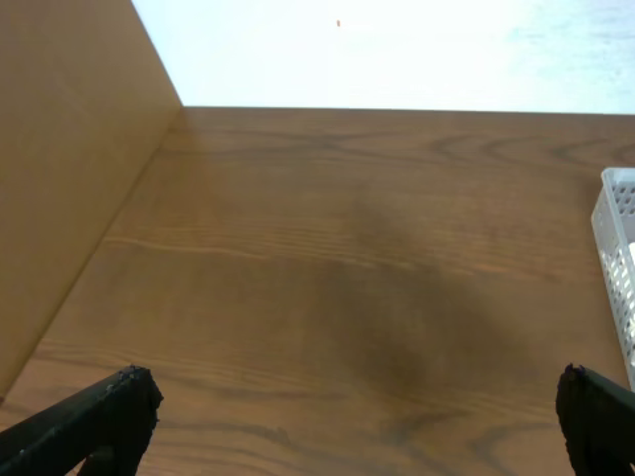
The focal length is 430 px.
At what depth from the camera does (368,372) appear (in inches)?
20.44

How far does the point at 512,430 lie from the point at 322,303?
0.902 feet

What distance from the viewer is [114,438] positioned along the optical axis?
8.4cm

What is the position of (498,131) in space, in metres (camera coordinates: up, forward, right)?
(0.185, 0.721, 0.314)

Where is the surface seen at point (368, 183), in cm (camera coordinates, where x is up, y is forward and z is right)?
(9.0, 70.1, 8.5)

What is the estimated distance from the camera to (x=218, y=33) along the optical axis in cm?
74.8

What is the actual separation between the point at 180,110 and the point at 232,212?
323 mm

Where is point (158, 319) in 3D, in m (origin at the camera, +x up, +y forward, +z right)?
(-0.114, 0.620, -0.222)

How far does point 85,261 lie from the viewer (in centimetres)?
70.5

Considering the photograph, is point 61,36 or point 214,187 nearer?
point 61,36

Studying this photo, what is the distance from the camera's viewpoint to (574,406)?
0.277ft

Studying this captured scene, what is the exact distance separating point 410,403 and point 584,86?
585mm

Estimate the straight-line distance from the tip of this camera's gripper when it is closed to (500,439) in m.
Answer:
0.442

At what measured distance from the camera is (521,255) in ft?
1.881

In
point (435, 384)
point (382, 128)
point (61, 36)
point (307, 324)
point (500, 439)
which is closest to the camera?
point (500, 439)

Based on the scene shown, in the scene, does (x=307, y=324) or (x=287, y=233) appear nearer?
(x=307, y=324)

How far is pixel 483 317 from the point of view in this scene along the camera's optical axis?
53.3 cm

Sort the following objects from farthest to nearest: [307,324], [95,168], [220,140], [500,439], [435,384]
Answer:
1. [220,140]
2. [95,168]
3. [307,324]
4. [435,384]
5. [500,439]

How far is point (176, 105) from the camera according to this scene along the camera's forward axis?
2.922ft

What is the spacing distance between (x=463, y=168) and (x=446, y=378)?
349 mm

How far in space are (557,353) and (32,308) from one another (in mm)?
696

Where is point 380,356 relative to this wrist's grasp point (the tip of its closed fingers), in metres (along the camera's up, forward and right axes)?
(-0.113, 0.434, 0.072)

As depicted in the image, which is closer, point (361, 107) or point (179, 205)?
point (179, 205)

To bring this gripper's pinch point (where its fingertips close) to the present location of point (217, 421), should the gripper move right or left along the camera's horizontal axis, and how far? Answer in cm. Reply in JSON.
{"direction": "left", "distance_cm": 12.4}

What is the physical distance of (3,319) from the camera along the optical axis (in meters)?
0.588

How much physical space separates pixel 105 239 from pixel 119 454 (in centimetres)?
71.1

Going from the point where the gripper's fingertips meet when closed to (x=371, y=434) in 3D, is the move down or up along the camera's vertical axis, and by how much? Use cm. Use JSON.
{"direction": "down", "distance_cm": 18.7}
